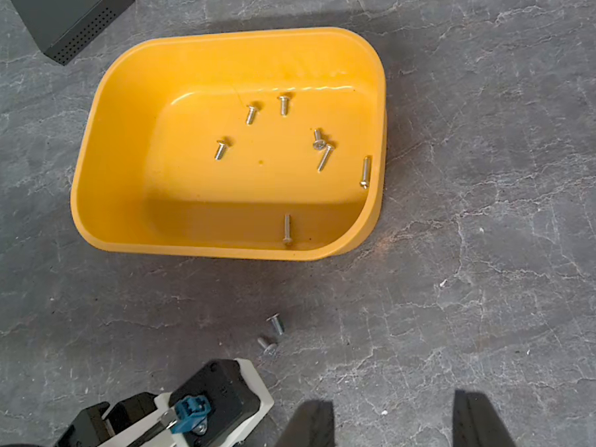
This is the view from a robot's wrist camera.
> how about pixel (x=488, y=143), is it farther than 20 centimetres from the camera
Yes.
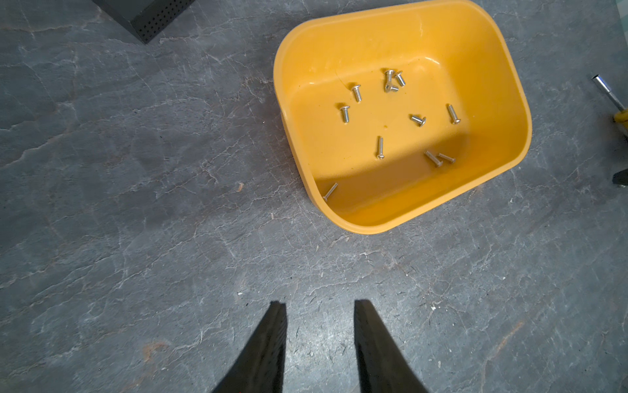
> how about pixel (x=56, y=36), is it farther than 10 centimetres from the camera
Yes.
